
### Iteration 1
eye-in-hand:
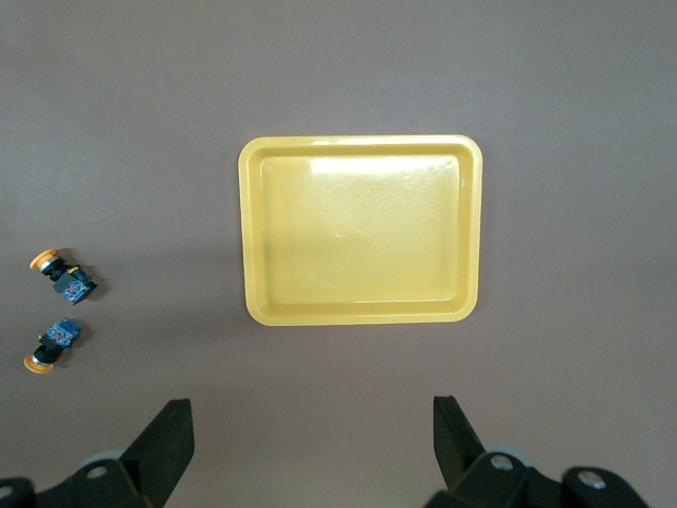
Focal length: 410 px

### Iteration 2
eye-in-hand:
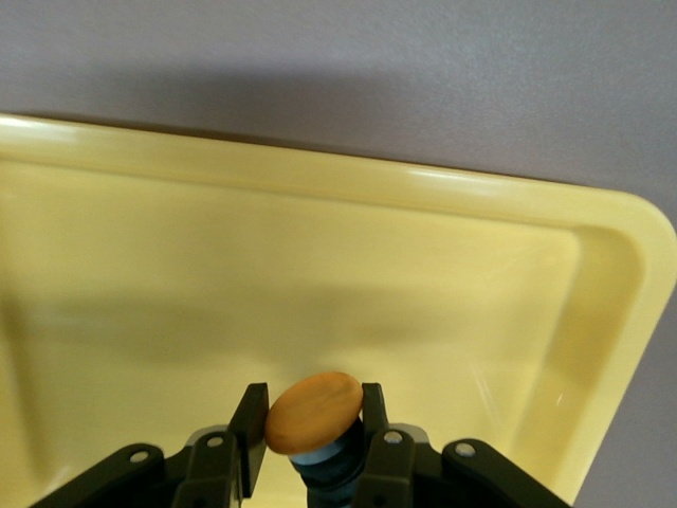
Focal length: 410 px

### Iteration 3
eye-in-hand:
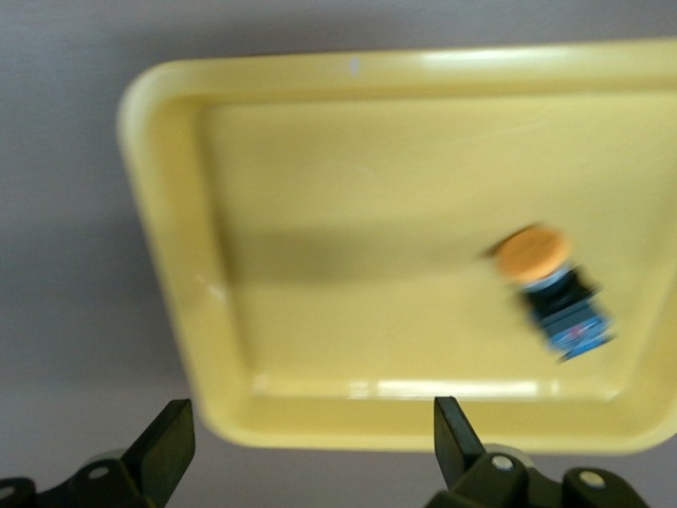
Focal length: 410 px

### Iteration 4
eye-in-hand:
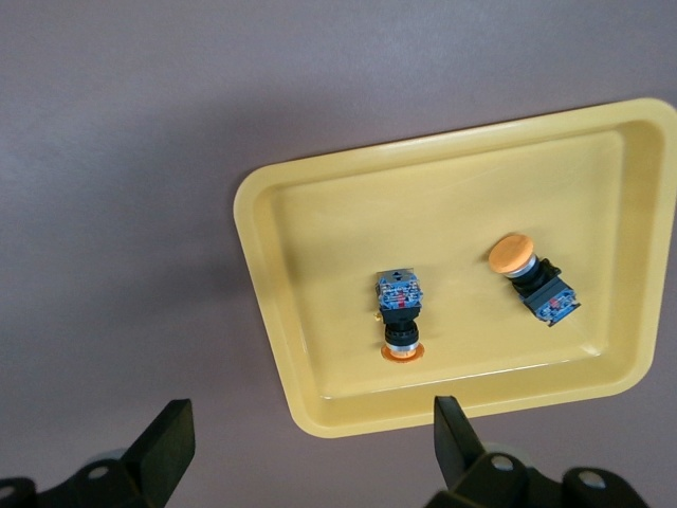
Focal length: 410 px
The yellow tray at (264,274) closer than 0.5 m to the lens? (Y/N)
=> Y
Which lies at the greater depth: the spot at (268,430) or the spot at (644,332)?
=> the spot at (268,430)
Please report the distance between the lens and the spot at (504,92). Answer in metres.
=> approx. 0.301 m
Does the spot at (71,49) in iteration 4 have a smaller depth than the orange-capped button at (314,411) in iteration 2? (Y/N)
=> N
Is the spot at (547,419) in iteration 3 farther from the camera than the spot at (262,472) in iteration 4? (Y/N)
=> N
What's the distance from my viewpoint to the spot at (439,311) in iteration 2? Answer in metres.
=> approx. 0.203 m
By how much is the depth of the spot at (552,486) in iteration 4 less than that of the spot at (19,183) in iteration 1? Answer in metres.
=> 0.475 m
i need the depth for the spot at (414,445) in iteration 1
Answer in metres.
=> approx. 0.653 m
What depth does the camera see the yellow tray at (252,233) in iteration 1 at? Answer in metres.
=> approx. 0.570 m
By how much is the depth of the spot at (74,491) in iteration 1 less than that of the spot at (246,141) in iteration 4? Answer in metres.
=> 0.215 m
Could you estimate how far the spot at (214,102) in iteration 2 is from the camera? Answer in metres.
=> approx. 0.169 m
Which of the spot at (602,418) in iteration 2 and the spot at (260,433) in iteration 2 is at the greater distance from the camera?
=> the spot at (602,418) in iteration 2
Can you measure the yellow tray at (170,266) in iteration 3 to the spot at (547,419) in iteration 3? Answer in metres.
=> approx. 0.281 m
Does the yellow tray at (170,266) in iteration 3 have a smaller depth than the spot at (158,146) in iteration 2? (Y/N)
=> N
